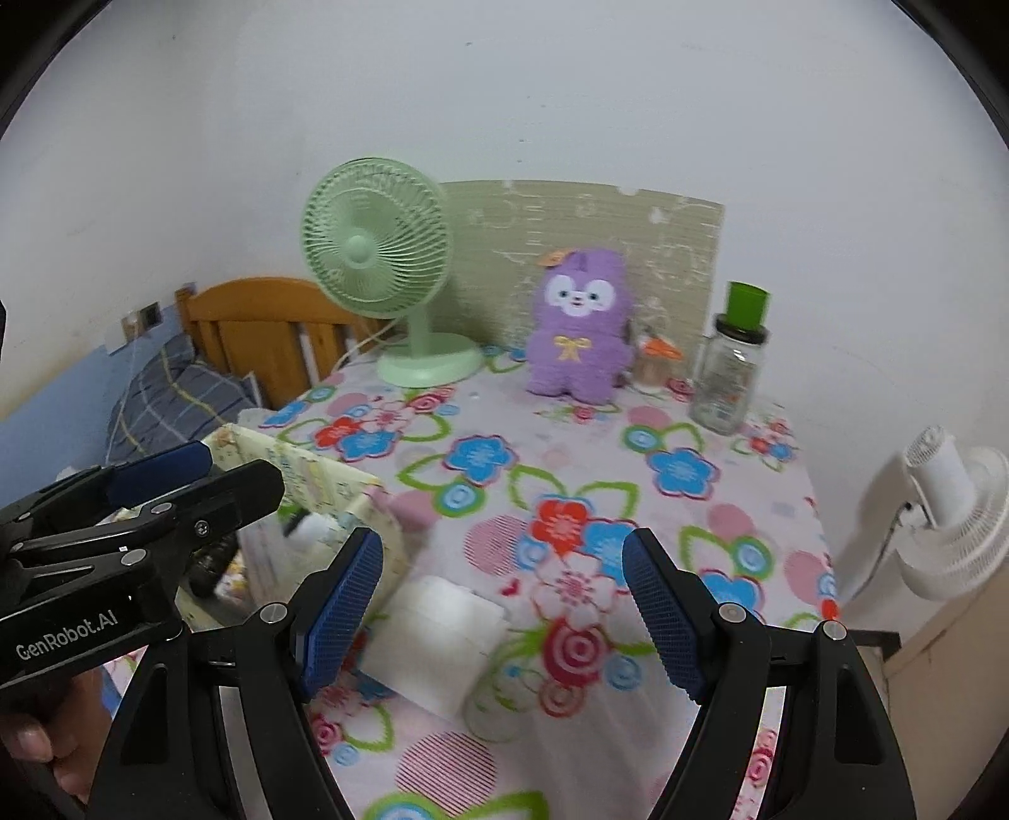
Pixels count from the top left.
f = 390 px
Given the green cap located at (744, 303) and the purple plush toy, the object that is smaller in reality is the green cap.
To get the purple plush toy located at (576, 348) to the position of the green cap located at (744, 303), move it in camera terms 0.181 m to the right, 0.041 m up and 0.117 m back.
direction to move the purple plush toy to reach the green desk fan, left or right: left
